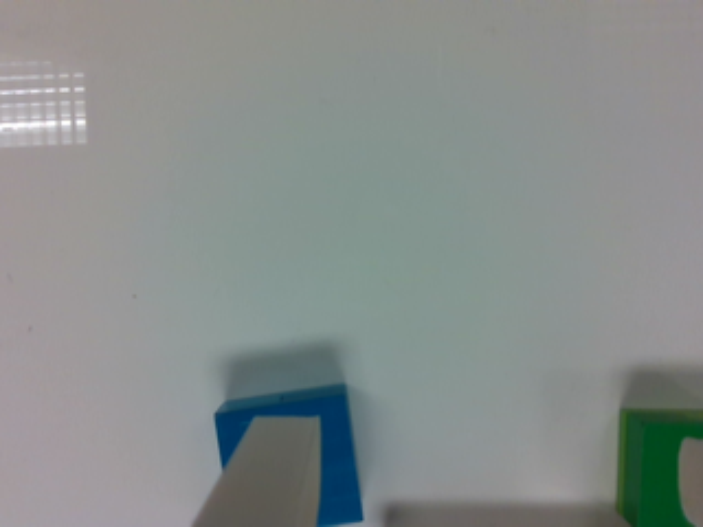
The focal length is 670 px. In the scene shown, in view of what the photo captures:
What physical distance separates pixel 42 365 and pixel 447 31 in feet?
0.96

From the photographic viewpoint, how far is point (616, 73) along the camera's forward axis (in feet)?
1.24

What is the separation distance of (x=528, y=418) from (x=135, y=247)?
24.2 centimetres

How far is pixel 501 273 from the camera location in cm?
38.1

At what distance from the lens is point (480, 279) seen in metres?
0.38

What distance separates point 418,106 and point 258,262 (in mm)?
126

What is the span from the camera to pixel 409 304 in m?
0.38

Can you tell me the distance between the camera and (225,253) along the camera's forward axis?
1.246 ft

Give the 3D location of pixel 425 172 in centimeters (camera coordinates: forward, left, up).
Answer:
(37.9, -4.1, 5.1)

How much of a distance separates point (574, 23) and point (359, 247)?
0.17 metres

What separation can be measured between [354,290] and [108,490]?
17.9 centimetres

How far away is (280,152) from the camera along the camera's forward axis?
378 mm

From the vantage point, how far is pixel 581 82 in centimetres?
37.8

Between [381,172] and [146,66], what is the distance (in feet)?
0.47

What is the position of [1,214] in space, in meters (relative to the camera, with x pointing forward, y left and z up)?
(0.377, 0.195, 0.027)

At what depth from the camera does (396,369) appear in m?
0.38

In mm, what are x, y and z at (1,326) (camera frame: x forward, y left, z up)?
(380, 197, -36)

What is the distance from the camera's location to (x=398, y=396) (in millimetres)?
384
